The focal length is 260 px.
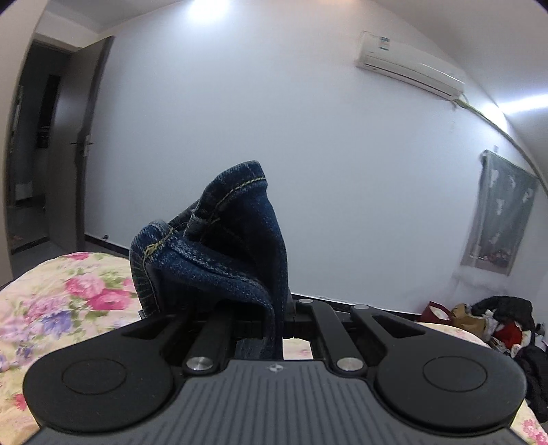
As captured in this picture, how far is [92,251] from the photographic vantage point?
2034 mm

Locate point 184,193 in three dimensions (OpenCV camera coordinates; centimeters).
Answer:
(-68.6, -26.8, 185.1)

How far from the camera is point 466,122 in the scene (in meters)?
1.530

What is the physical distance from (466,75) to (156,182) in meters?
2.788

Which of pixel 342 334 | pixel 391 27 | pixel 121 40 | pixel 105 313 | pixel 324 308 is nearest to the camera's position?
pixel 342 334

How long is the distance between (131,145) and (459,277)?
3.055m

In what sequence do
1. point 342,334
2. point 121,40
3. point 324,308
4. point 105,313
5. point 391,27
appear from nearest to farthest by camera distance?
point 342,334 → point 324,308 → point 105,313 → point 391,27 → point 121,40

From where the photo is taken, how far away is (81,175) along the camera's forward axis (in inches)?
62.57

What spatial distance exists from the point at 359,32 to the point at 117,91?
2101 mm

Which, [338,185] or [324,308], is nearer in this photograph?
[324,308]

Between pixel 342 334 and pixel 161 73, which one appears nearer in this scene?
pixel 342 334

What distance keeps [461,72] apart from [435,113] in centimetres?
45.8

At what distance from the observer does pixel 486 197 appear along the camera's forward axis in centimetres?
161.7

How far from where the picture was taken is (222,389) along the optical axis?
0.050 m

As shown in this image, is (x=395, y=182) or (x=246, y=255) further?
(x=395, y=182)

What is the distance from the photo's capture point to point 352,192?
1737mm

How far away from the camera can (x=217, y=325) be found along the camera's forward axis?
8.1 centimetres

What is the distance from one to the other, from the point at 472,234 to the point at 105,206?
3257 mm

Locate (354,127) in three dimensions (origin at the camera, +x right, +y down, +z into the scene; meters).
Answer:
(0.559, -0.713, 1.649)

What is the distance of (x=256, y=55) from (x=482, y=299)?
9.671 feet

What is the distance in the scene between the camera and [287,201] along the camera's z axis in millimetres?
1785

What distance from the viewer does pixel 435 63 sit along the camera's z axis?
4.340 feet

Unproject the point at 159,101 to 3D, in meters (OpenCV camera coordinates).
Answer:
(-0.919, -1.013, 1.711)
